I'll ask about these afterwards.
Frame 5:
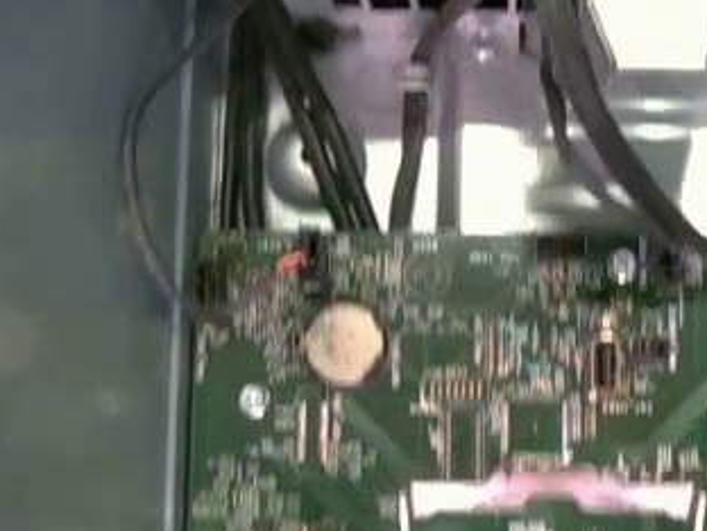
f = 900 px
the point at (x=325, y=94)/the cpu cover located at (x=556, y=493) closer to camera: cpu cover located at (x=556, y=493)
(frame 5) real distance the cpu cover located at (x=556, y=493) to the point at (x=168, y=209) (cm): 12
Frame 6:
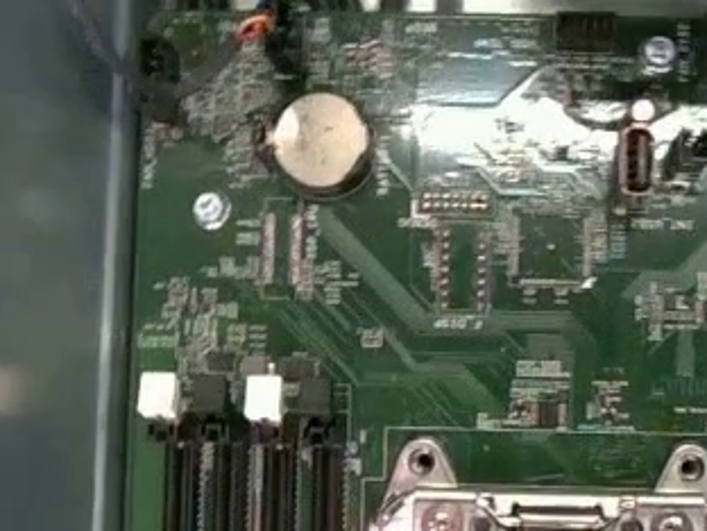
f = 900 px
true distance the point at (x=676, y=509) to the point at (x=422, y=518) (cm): 5
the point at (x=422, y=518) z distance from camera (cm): 18
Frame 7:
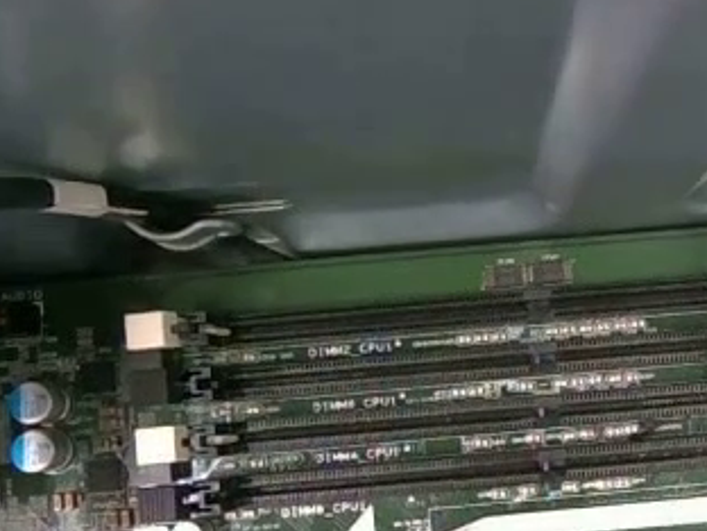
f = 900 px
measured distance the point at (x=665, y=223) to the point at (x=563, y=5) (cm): 9
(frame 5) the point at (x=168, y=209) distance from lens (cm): 23
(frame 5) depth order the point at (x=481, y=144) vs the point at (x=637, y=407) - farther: point at (x=481, y=144)
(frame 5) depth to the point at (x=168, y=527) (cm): 23
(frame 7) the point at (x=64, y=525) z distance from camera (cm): 18
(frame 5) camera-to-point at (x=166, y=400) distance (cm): 23
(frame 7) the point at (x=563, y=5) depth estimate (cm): 9
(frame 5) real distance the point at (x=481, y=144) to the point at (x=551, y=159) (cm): 2
